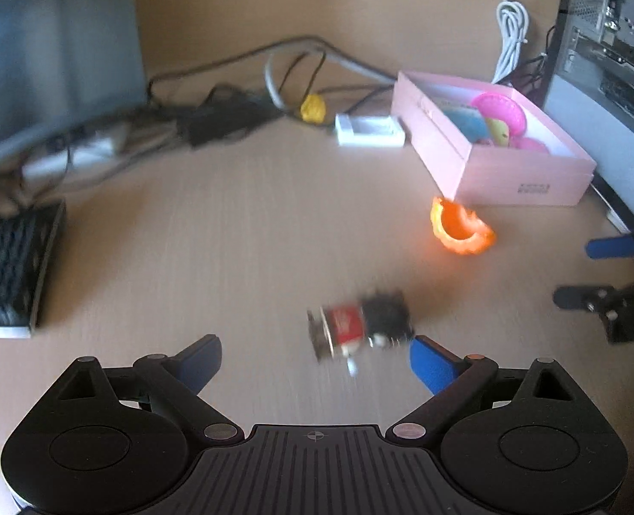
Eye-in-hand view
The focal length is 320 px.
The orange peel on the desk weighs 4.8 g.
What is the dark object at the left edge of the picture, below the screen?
A black keyboard
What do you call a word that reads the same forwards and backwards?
A palindrome
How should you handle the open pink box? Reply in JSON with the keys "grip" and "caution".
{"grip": "hold it gently by its side walls", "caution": "keep it level so the contents don't spill out"}
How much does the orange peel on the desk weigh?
The orange peel weighs 4.8 g.
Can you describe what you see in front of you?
A gripper reaches over a desk holding an open pink box, an orange peel, a small blurry item with a red patch, a keyboard, a screen and some cables.
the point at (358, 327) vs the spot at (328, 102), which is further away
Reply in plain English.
Between the point at (358, 327) and the spot at (328, 102), the one lying at greater depth is the spot at (328, 102).
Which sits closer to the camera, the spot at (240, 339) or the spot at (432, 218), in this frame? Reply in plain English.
Out of the spot at (240, 339) and the spot at (432, 218), closest to the camera is the spot at (240, 339).
